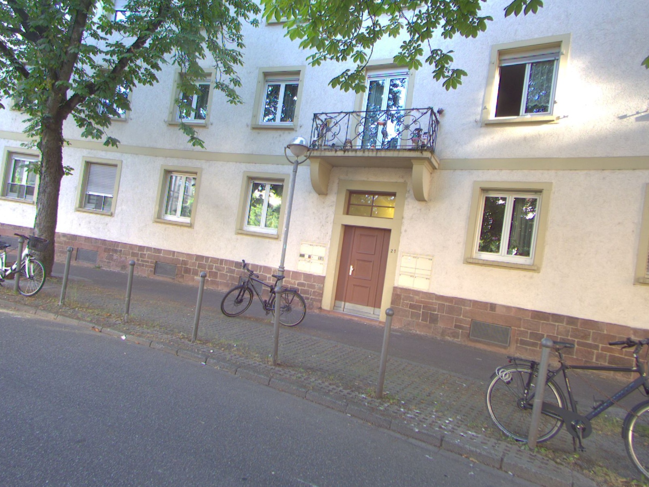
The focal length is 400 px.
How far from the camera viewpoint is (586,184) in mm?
8168

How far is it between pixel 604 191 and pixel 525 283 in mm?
2198

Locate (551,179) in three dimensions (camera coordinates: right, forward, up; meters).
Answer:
(4.64, 8.48, 1.25)

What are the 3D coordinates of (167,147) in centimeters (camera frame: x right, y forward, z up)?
(-499, 1260, 295)

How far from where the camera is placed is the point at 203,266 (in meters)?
11.8

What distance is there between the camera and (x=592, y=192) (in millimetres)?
8104

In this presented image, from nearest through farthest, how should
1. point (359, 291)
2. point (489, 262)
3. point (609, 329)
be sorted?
point (609, 329)
point (489, 262)
point (359, 291)

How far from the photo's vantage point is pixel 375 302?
10209mm

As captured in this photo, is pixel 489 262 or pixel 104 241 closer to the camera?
pixel 489 262

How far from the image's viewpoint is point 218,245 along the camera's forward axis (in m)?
11.8

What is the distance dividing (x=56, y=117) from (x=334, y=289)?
7.51 m

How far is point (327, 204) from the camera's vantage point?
35.3 feet

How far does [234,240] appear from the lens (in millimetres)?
11633

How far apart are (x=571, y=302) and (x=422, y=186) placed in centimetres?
369

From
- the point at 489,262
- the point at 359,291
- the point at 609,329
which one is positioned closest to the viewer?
the point at 609,329

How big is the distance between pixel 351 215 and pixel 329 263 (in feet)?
4.51

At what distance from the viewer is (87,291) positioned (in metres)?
8.74

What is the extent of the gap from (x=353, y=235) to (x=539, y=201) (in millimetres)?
4280

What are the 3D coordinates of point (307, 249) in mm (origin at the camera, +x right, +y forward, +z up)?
(-481, 10838, -165)

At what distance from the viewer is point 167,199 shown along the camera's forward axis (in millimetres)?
12685

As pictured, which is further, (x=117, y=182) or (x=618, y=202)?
(x=117, y=182)

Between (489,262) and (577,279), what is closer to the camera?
(577,279)

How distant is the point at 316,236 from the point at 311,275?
102cm
